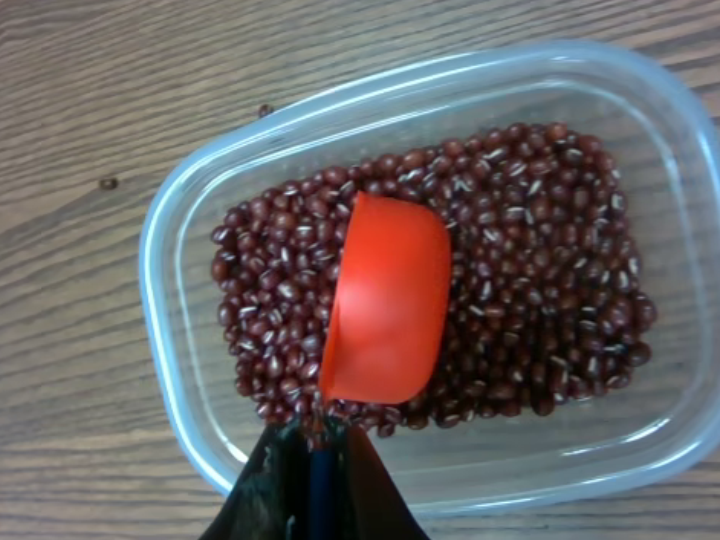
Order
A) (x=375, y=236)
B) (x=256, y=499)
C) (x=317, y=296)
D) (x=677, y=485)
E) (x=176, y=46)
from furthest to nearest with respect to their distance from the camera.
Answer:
(x=176, y=46)
(x=677, y=485)
(x=317, y=296)
(x=375, y=236)
(x=256, y=499)

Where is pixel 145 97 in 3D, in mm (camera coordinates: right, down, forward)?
(-99, -80, 222)

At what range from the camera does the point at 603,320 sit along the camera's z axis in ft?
0.51

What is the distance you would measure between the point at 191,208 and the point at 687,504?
0.686 ft

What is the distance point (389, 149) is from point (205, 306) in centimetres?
8.0

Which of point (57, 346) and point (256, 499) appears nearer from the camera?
point (256, 499)

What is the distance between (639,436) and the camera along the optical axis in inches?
5.21

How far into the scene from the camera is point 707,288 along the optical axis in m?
0.13

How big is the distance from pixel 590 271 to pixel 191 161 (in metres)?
0.12

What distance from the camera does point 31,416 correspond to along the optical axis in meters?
0.24

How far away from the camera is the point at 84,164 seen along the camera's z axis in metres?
0.23

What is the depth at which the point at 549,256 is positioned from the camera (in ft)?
0.53

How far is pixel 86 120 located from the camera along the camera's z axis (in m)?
0.23

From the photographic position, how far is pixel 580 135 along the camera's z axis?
0.509 ft

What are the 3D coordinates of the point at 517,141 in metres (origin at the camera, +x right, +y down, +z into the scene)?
(0.050, -0.041, 0.160)

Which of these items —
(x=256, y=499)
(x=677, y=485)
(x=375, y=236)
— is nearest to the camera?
(x=256, y=499)

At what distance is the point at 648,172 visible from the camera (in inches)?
5.46

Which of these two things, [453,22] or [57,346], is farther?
[57,346]

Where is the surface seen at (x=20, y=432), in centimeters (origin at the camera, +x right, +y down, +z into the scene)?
(-17.5, 8.3, 24.4)

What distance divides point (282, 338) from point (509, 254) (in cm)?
8.0

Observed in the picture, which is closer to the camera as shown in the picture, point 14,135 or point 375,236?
point 375,236

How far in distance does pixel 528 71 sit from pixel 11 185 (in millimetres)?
243
